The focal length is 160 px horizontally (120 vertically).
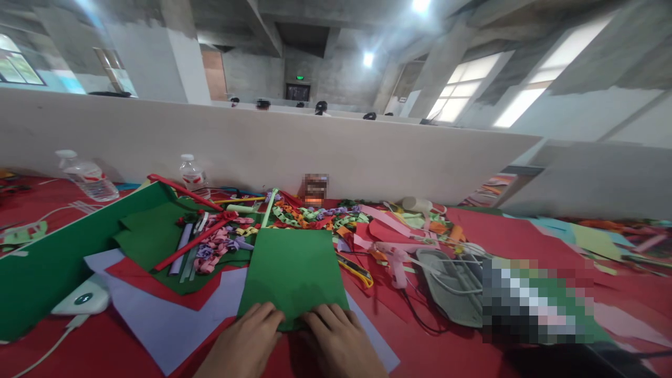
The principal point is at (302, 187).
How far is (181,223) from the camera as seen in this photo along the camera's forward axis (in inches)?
18.59

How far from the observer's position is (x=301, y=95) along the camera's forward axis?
5.602 m

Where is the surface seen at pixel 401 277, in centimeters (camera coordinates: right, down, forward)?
(22.2, 26.8, 36.8)

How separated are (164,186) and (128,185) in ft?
1.003

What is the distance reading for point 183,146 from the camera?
2.211 ft

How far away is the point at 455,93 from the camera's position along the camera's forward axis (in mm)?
3949

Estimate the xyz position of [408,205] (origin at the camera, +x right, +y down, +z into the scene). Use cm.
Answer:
(42.4, 9.4, 66.1)

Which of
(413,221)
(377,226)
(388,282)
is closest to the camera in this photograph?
(388,282)

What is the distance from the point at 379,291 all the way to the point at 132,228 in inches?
24.11

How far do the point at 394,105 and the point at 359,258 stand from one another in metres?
6.374

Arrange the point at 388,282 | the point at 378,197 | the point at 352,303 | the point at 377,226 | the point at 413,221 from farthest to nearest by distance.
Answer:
the point at 378,197 → the point at 413,221 → the point at 377,226 → the point at 388,282 → the point at 352,303

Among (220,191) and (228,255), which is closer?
(228,255)

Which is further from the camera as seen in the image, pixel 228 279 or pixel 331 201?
pixel 331 201

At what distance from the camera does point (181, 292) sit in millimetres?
327

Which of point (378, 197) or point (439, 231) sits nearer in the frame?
point (439, 231)

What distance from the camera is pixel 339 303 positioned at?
0.334 meters

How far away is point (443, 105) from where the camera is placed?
4.102 m

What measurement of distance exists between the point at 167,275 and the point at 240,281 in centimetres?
15.6

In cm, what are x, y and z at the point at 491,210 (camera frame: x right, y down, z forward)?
(80.4, 12.7, 70.0)

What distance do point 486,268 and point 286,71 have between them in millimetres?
6378

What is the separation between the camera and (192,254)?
0.408 meters

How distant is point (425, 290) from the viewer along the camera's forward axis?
37.1 centimetres

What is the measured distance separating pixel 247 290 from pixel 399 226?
512mm
